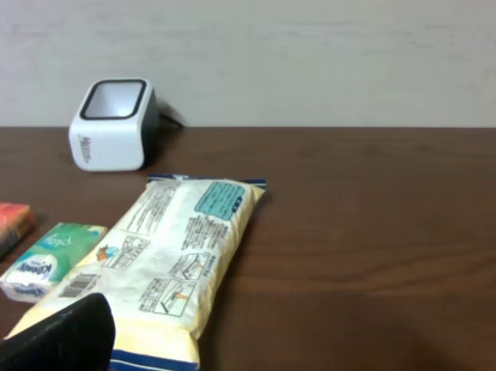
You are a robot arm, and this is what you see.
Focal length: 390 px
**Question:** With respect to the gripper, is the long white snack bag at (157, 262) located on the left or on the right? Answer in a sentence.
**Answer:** To reach the long white snack bag at (157, 262), the hand has to go left.

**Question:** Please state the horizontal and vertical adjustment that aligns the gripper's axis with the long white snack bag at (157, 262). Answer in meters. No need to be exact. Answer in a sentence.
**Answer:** To center the long white snack bag at (157, 262) on the tool axis, the gripper moves 0.11 m to the left and 0.11 m down.

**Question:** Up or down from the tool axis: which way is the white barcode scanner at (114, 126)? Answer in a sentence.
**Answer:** In gripper coordinates, the vertical direction toward the white barcode scanner at (114, 126) is down.

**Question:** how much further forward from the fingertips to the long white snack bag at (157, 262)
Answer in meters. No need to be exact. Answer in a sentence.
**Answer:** The long white snack bag at (157, 262) lies ahead of the gripper tips, along the gripper axis, by 0.17 m.

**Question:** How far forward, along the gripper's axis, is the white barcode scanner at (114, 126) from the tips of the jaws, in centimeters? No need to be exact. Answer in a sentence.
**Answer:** Along where the gripper points, the separation between its tips and the white barcode scanner at (114, 126) is 38 cm.

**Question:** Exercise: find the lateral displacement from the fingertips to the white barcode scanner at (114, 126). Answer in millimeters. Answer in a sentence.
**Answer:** The arm's lateral step to align the jaws with the white barcode scanner at (114, 126) is 231 mm to the left.

